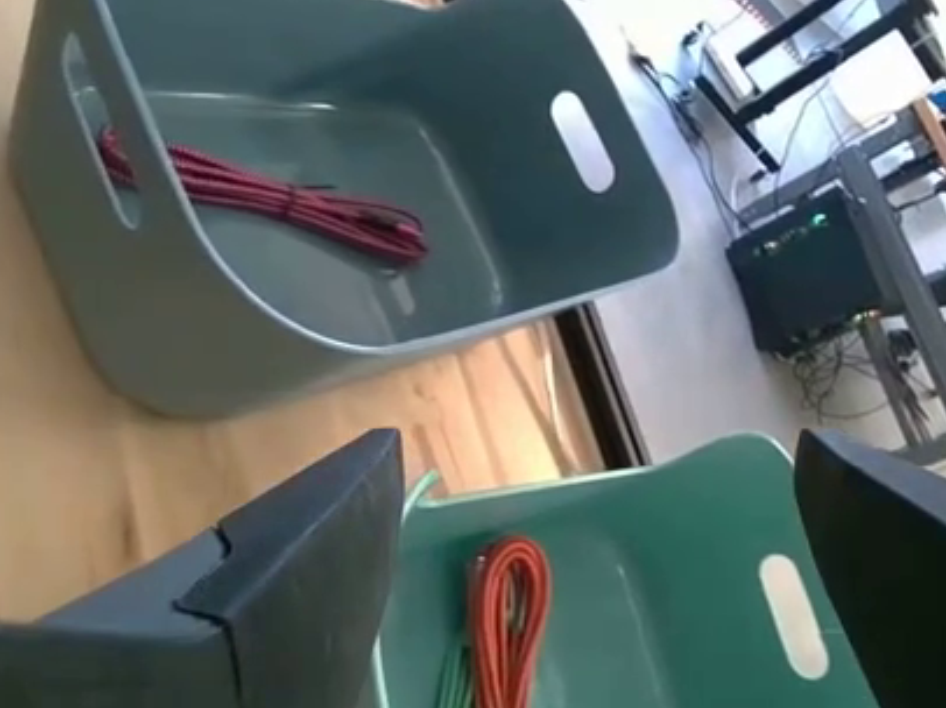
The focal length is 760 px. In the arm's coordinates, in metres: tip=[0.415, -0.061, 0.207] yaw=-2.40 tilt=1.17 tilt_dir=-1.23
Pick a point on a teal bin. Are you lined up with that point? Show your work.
Teal bin: pixel (669, 536)
Where the gripper would land if it went straight down: (118, 693)
Gap right in the image ≈ 0.243 m
Gap up in the image ≈ 0.107 m
Image right, in the arm's axes = (cos(yaw), sin(yaw)) = (cos(-2.40), sin(-2.40)) = (-0.737, -0.675)
Image up, in the arm's axes = (-sin(yaw), cos(yaw)) = (0.675, -0.737)
Move = gap right · image right + gap up · image up = 0.243 · (-0.737, -0.675) + 0.107 · (0.675, -0.737) = (-0.107, -0.243) m
New position = tip + move = (0.415, -0.061) + (-0.107, -0.243) = (0.308, -0.304) m
Length of the move = √((-0.107)² + (-0.243)²) = 0.266 m
Lined up (within 0.02 m)? 0.266 ≥ 0.02, so no
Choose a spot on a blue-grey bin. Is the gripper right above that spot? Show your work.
Blue-grey bin: pixel (369, 94)
Where the gripper would land if it went straight down: (118, 693)
Gap right in the image ≈ 0.025 m
Gap up in the image ≈ 0.310 m
Image right, in the arm's axes = (cos(yaw), sin(yaw)) = (cos(-2.40), sin(-2.40)) = (-0.737, -0.675)
Image up, in the arm's axes = (-sin(yaw), cos(yaw)) = (0.675, -0.737)
Move = gap right · image right + gap up · image up = 0.025 · (-0.737, -0.675) + 0.310 · (0.675, -0.737) = (0.191, -0.245) m
New position = tip + move = (0.415, -0.061) + (0.191, -0.245) = (0.606, -0.306) m
Length of the move = √(0.191² + (-0.245)²) = 0.311 m
Lined up (within 0.02 m)? 0.311 ≥ 0.02, so no
